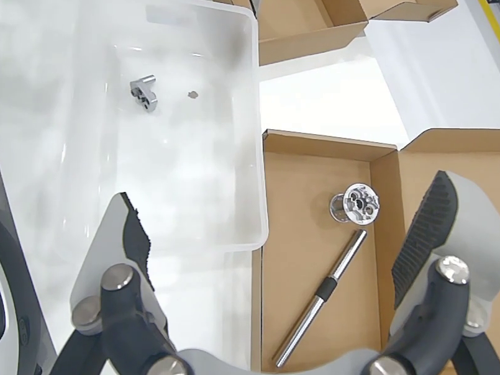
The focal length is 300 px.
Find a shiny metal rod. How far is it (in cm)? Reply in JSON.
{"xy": [329, 284], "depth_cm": 41.9}
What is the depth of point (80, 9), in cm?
33.1
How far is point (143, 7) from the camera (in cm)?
36.1
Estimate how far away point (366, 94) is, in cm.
53.6
